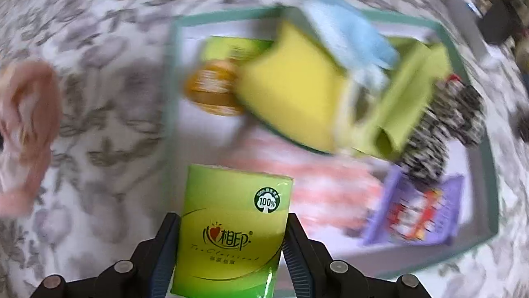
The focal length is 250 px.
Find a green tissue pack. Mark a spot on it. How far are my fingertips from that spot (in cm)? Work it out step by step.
Where the fingertips would meet: pixel (230, 221), depth ≈ 12.9 cm
Green tissue pack: pixel (233, 221), depth ≈ 10.2 cm
Ahead = object depth - fingertip depth = 10.2 - 12.9 = -2.7 cm
Right of the fingertips ≈ 0.1 cm
Down from the fingertips ≈ -0.8 cm
Distance = √(ahead² + right² + down²) = √((-2.7)² + 0.1² + (-0.8)²) = 2.8 cm
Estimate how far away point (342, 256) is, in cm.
16.3
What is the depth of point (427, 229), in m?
0.138
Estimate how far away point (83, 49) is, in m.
0.254
